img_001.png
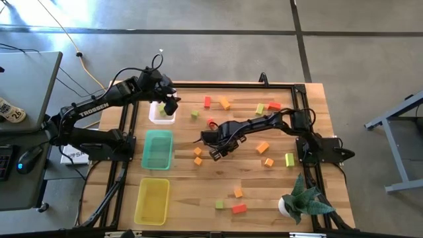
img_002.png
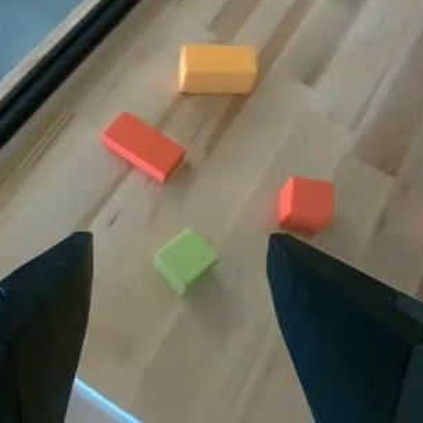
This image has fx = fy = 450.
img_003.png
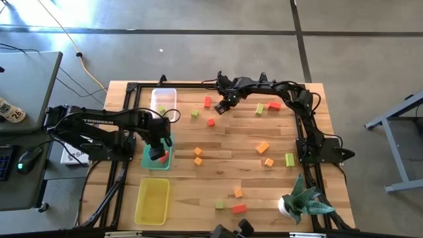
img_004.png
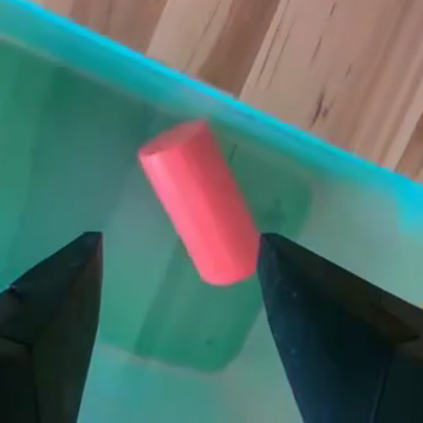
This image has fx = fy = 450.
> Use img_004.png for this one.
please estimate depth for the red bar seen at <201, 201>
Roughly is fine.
About 0.17 meters
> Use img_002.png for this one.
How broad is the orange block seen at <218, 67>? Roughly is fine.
About 0.04 meters
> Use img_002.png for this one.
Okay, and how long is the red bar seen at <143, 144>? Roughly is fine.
About 0.07 meters
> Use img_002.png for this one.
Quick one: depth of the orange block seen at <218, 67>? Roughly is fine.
About 0.37 meters
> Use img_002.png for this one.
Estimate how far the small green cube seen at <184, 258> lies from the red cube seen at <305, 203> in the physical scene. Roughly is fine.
About 0.10 meters
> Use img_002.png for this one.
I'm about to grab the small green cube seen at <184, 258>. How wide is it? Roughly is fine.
About 0.04 meters
